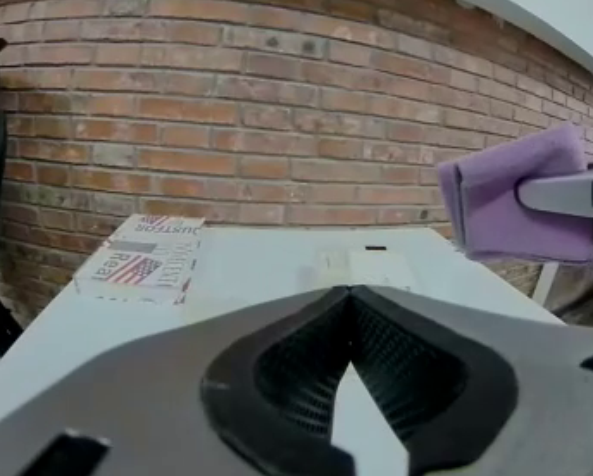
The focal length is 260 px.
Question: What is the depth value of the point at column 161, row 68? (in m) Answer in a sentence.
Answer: The estimated depth of the point at column 161, row 68 from the camera is 0.484 metres.

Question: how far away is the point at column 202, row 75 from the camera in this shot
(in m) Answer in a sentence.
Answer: From where the picture was taken, the point at column 202, row 75 is about 0.501 metres away.

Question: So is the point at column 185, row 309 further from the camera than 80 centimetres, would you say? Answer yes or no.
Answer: No

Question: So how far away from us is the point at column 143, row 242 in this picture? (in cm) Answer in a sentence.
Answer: The distance between the lens and the point at column 143, row 242 is 48.2 centimetres.

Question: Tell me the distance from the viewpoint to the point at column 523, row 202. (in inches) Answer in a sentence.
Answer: The point at column 523, row 202 is at a depth of 6.4 inches.

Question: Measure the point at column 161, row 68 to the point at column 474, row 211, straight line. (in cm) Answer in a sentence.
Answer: The 3D distance between the point at column 161, row 68 and the point at column 474, row 211 comes to 65.3 centimetres.

